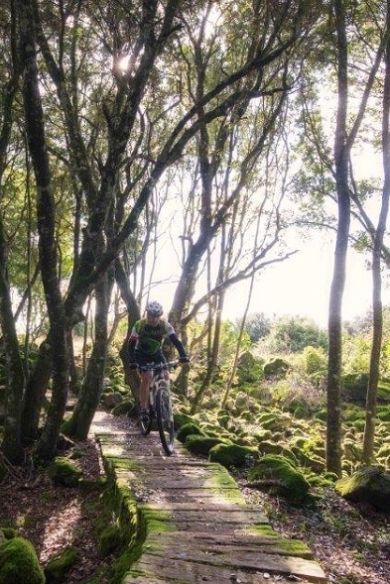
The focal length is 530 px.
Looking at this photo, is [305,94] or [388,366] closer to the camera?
[305,94]

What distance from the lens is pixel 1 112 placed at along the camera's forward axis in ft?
33.8

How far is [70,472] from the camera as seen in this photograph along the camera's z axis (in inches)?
316

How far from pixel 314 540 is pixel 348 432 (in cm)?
810

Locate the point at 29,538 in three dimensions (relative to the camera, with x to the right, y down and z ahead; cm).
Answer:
(-199, 292, 659)

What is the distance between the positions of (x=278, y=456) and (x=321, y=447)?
3.72 m

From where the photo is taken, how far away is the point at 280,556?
466 centimetres

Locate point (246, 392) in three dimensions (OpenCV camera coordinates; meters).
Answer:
(1.73, 3.39, 19.16)

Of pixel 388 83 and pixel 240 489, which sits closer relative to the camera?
pixel 240 489

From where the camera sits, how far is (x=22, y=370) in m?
8.42

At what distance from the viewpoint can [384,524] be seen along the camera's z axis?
22.7 feet

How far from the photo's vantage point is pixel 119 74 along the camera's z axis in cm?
963

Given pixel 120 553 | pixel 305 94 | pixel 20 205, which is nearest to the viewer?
pixel 120 553

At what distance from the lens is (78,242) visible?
48.3 ft

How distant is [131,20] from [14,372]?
6814mm

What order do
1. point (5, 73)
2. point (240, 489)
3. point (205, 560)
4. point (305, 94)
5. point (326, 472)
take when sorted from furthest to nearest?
point (305, 94), point (5, 73), point (326, 472), point (240, 489), point (205, 560)

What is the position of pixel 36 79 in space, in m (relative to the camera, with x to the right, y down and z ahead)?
(-1.99, -2.66, 6.29)

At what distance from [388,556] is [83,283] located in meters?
4.83

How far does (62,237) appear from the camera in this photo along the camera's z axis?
2175cm

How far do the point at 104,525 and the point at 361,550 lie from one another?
2808mm

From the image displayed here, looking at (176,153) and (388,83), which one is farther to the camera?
(388,83)

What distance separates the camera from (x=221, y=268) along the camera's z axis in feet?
59.9

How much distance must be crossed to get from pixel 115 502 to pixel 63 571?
117 centimetres
